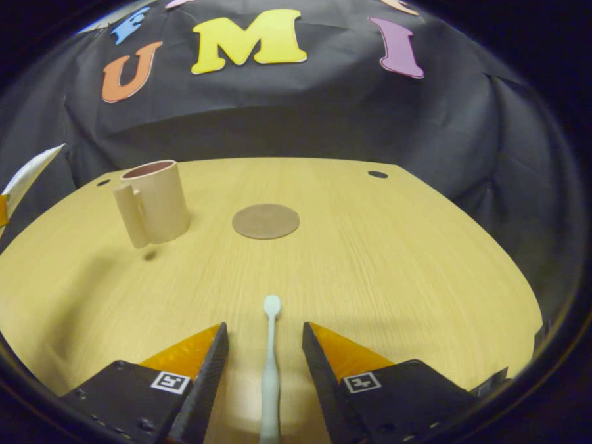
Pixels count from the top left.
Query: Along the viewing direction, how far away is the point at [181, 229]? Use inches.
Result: 9.4 in
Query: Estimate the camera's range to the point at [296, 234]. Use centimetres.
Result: 25.2 cm
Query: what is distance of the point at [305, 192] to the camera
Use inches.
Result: 14.5 in
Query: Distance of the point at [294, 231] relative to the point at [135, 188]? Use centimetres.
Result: 19.7 cm
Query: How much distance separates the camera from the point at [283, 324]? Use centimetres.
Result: 14.2 cm
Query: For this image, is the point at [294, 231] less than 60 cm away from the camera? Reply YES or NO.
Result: YES
